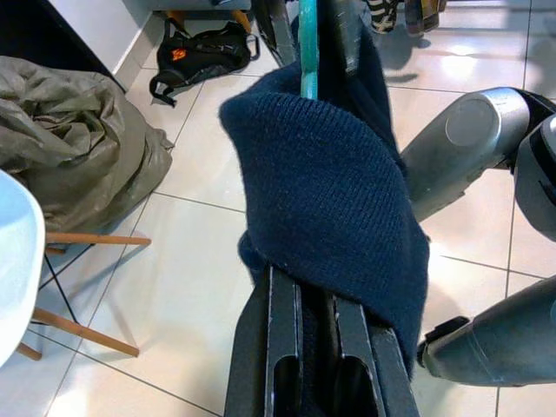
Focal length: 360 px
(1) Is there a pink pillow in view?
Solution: no
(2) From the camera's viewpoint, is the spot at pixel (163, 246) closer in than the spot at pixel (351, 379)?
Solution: no
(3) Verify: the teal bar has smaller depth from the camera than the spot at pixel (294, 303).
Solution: no
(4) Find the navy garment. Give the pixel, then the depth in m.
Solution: (334, 195), 0.079 meters
